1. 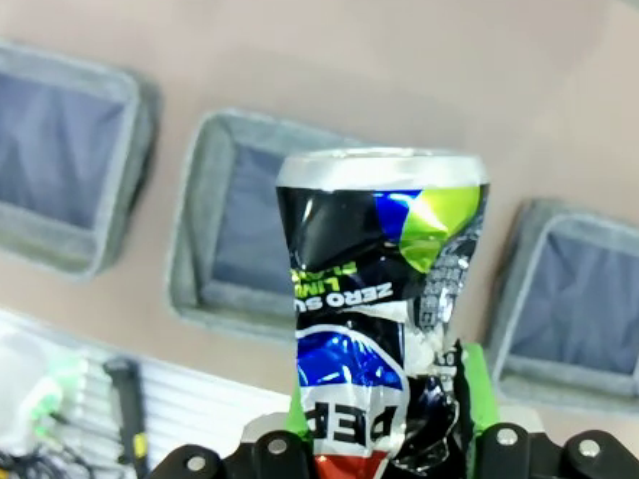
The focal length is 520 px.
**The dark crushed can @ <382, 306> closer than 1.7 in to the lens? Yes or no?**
No.

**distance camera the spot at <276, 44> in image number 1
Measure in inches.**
That's 22.1 in.

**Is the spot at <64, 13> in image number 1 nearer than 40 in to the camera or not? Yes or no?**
Yes.

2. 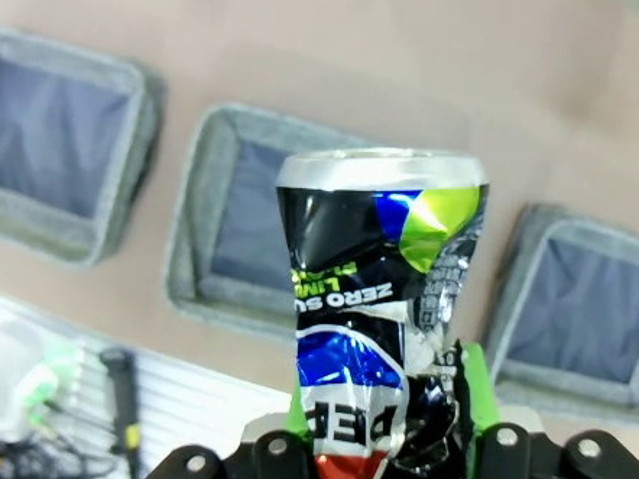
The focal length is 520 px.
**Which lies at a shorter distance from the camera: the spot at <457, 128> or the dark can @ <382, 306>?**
The dark can @ <382, 306> sits closer.

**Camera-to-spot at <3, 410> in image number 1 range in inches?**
It's about 25.4 in away.

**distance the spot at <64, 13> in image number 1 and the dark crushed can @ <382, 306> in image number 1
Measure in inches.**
Roughly 24.5 in in a straight line.

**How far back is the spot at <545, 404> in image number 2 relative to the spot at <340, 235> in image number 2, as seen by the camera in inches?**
That's about 18.2 in.

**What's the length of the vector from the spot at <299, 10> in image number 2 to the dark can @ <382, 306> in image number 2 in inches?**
Around 20.7 in, point to point.

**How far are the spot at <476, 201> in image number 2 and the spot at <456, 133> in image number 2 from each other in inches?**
Just about 19.8 in.

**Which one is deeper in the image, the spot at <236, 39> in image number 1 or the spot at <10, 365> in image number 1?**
That's the spot at <10, 365> in image number 1.

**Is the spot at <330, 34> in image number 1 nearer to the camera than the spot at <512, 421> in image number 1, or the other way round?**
That would be the spot at <512, 421> in image number 1.

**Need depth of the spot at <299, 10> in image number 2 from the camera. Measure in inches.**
Roughly 21.8 in from the viewpoint.

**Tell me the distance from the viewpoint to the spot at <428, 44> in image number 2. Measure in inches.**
21.9 in.

